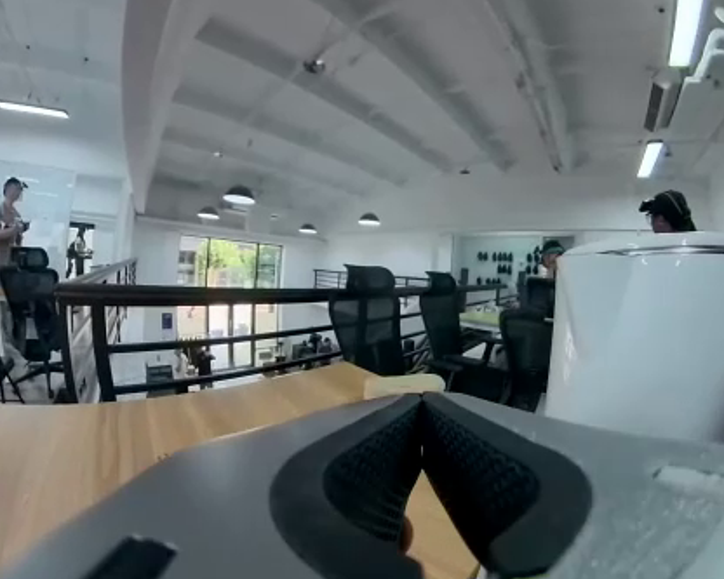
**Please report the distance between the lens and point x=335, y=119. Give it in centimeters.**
Approx. 391.2 cm

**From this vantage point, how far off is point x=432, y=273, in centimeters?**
Approx. 179.0 cm

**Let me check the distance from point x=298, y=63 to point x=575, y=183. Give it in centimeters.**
Approx. 516.7 cm

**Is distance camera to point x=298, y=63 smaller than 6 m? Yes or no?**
Yes

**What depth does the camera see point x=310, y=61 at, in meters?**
Approx. 1.801 m

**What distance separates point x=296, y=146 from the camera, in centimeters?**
Approx. 468.3 cm

